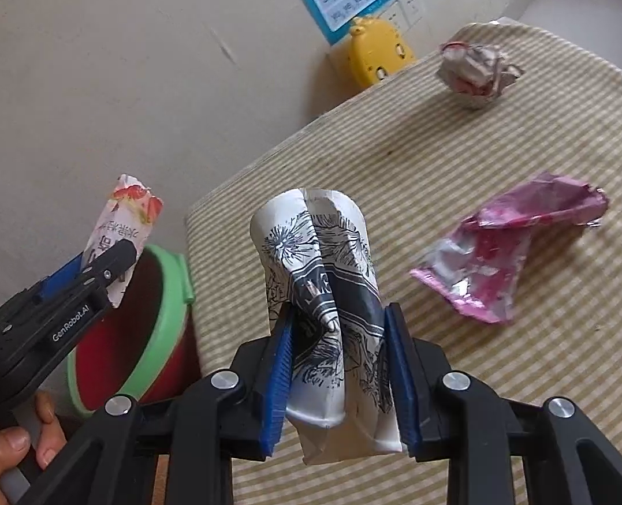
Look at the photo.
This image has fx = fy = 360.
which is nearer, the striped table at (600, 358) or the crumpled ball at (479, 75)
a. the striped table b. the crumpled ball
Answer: a
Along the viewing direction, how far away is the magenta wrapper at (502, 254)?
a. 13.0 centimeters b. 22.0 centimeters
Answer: b
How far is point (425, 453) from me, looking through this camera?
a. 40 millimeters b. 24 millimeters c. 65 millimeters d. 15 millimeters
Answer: c
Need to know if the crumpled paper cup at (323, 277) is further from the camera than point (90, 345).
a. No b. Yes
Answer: a
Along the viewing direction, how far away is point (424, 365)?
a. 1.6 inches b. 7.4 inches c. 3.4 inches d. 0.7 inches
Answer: c
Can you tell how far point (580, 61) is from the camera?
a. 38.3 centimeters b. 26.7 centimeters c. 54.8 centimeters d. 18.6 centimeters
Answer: b
